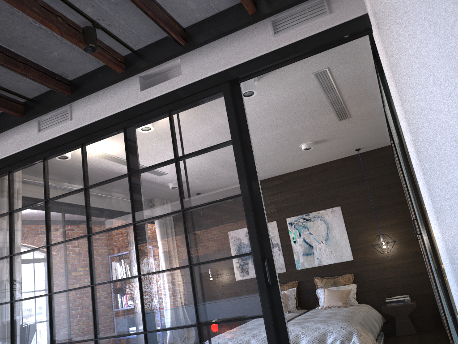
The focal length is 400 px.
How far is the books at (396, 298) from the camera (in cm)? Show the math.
Edge pixels: (385, 299), (409, 298)
True span ≈ 34.8 cm
Span in the image = √((409 - 385)² + (299 - 298)²) = 24 px
Distance = focal length · true span / span in the image = 400 · 34.8 / 24 = 580.0 cm
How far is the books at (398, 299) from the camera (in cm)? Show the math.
Edge pixels: (385, 300), (410, 298)
True span ≈ 35.6 cm
Span in the image = √((410 - 385)² + (300 - 298)²) = 25 px
Distance = focal length · true span / span in the image = 400 · 35.6 / 25 = 569.6 cm
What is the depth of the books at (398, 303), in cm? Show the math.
Edge pixels: (386, 304), (411, 301)
True span ≈ 35.3 cm
Span in the image = √((411 - 386)² + (304 - 301)²) = 25 px
Distance = focal length · true span / span in the image = 400 · 35.3 / 25 = 564.8 cm
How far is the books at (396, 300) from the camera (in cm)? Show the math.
Edge pixels: (385, 301), (410, 299)
True span ≈ 35.8 cm
Span in the image = √((410 - 385)² + (301 - 299)²) = 25 px
Distance = focal length · true span / span in the image = 400 · 35.8 / 25 = 572.8 cm
